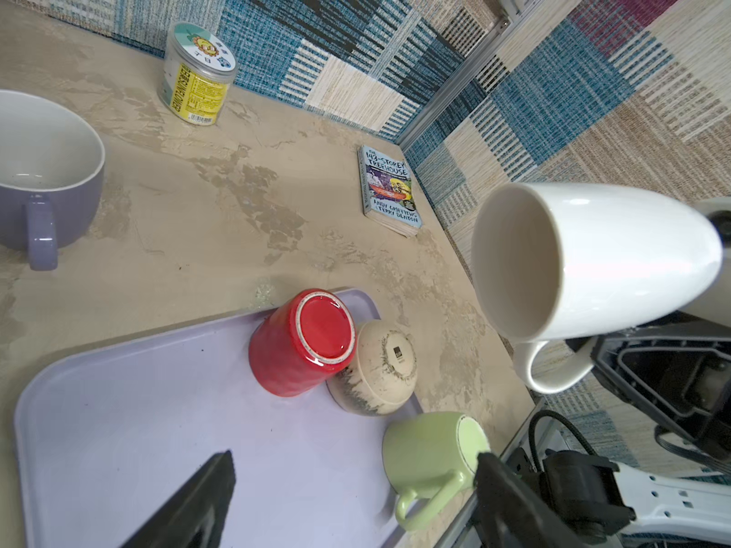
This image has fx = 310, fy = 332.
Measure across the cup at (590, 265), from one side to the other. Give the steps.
Physical size ≈ 8.4 cm
Opposite edges: (532, 183), (633, 325)
Apparent size = √((633 − 532)² + (325 − 183)²) = 174 px
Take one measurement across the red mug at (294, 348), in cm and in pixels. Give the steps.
Physical size ≈ 11.4 cm
Opposite edges: (254, 375), (349, 312)
Apparent size = √((349 − 254)² + (375 − 312)²) = 114 px
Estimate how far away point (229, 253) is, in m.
0.380
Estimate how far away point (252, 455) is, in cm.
28.9
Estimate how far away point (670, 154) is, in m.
0.549
